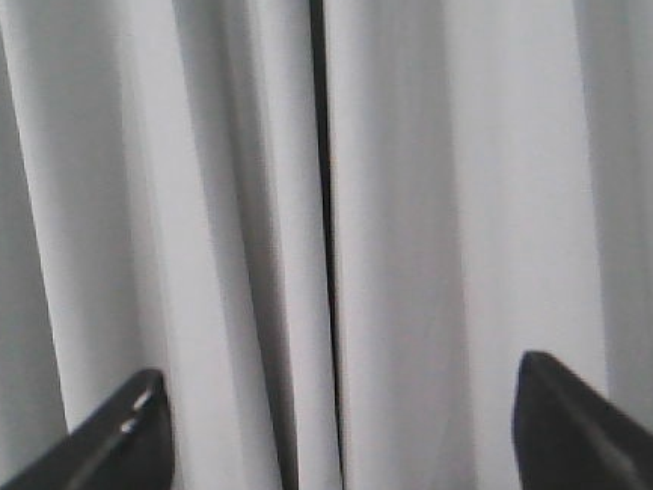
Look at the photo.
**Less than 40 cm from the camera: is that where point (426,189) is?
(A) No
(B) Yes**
(A)

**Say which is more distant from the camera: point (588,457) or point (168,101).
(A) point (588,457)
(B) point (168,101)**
(B)

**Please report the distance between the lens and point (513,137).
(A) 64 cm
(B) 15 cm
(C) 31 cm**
(A)

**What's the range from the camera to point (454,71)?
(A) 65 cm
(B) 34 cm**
(A)

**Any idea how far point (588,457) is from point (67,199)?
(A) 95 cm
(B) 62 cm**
(B)

